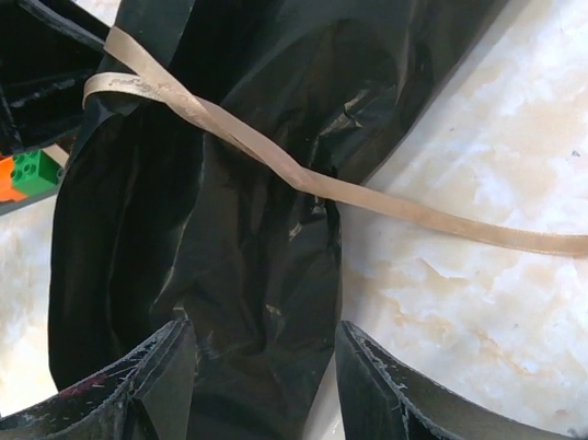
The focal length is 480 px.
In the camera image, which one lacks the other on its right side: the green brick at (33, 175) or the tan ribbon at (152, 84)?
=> the tan ribbon
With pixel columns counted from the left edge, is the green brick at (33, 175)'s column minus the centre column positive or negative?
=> negative
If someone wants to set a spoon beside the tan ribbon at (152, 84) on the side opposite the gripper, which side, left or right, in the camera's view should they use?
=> left
